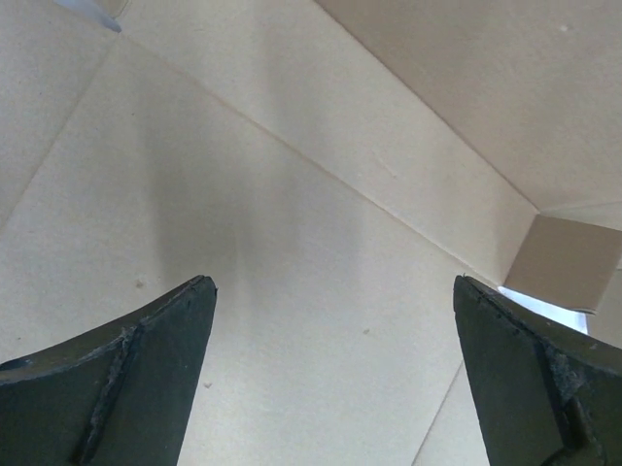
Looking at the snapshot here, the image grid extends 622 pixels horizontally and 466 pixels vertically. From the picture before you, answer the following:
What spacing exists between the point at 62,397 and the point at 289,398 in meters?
0.166

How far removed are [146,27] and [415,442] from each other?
0.876 ft

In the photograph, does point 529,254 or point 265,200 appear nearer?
point 265,200

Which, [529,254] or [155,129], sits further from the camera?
[529,254]

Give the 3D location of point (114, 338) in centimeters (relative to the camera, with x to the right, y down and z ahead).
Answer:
(-4.2, 2.3, 9.2)

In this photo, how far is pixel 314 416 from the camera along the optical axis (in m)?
0.229

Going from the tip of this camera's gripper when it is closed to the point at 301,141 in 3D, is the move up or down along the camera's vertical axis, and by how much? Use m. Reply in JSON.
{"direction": "up", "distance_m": 0.064}

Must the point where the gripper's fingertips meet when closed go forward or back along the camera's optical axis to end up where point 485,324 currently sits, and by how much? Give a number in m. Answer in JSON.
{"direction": "back", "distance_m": 0.034}

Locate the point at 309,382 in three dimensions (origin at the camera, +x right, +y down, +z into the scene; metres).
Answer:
(-0.001, 0.080, 0.225)

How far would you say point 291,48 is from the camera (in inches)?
7.81

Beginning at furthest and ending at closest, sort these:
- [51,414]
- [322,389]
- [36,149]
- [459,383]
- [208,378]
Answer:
[459,383] > [322,389] > [208,378] > [36,149] > [51,414]

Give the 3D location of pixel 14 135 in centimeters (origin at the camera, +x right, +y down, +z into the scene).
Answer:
(-11.2, -3.7, 16.4)

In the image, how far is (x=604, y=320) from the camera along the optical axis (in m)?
0.310

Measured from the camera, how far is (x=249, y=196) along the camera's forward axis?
20.0cm

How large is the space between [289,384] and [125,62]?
0.169 m

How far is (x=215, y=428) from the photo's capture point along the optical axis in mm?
209

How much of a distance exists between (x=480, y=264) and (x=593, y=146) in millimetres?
93

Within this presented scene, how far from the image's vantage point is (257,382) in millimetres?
214

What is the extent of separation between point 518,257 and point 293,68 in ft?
0.616

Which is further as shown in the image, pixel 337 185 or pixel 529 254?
pixel 529 254

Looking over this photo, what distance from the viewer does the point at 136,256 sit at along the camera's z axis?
7.29 inches

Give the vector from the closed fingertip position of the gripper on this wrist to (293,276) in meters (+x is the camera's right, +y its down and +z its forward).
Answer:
(-0.016, 0.003, 0.065)

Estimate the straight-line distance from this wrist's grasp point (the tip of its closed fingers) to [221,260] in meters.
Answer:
0.071

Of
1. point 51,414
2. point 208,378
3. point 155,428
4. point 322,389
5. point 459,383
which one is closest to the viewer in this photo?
point 51,414

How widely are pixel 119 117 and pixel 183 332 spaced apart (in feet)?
0.336

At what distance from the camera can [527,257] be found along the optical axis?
0.267 m

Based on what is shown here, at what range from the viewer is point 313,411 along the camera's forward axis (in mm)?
228
